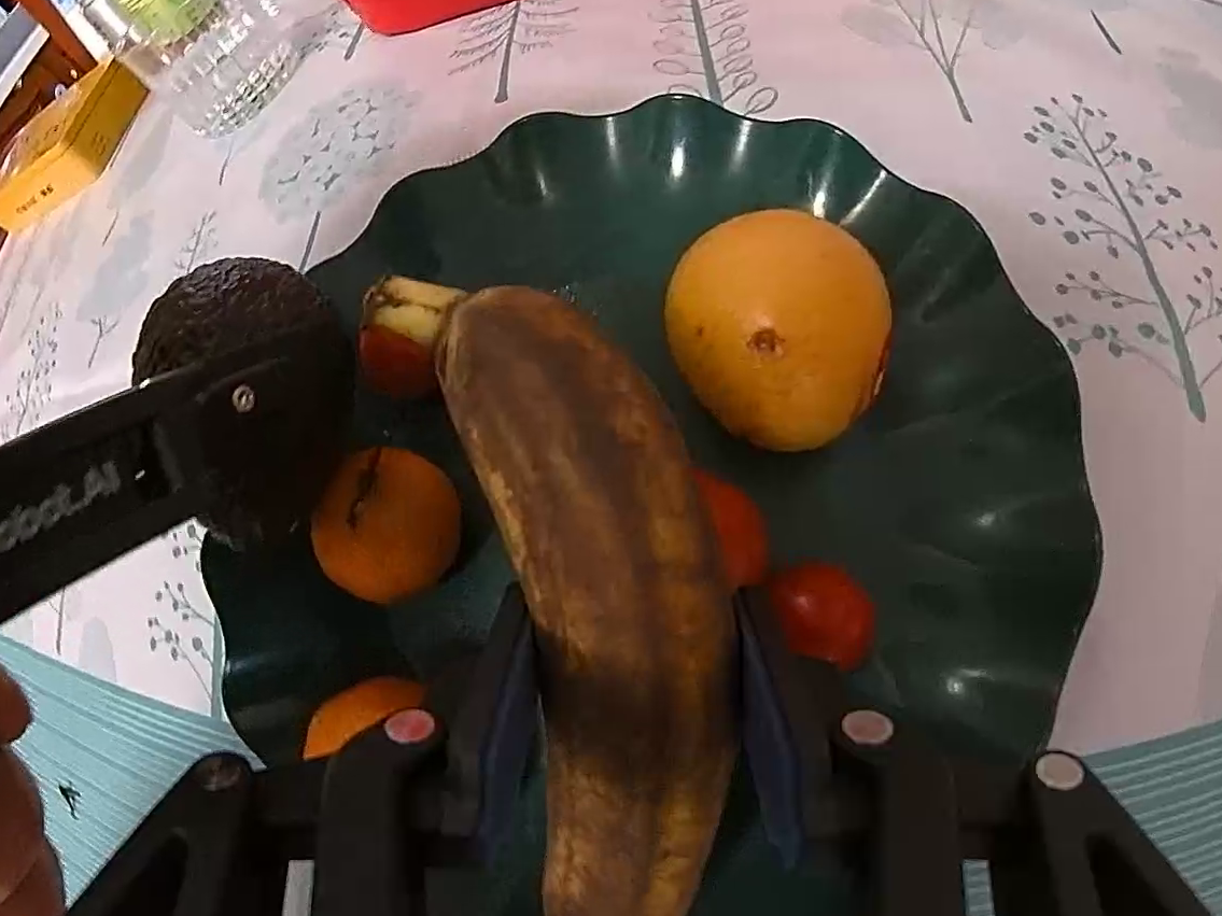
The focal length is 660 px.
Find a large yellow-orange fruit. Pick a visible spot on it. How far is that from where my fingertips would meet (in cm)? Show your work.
Where the fingertips would meet: at (641, 610), depth ≈ 12.9 cm
Large yellow-orange fruit: at (778, 328), depth ≈ 12.7 cm
Ahead = object depth - fingertip depth = 12.7 - 12.9 = -0.2 cm
Right of the fingertips ≈ 2.7 cm
Down from the fingertips ≈ -5.6 cm
Straight-line distance = √(ahead² + right² + down²) = √((-0.2)² + 2.7² + (-5.6)²) = 6.2 cm
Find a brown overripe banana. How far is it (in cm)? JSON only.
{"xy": [613, 605], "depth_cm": 9.8}
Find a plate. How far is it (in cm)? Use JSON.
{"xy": [988, 530], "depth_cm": 13.6}
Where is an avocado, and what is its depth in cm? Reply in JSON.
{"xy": [236, 325], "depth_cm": 13.0}
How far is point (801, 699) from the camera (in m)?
0.086
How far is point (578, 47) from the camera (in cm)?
24.6
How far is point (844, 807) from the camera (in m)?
0.068
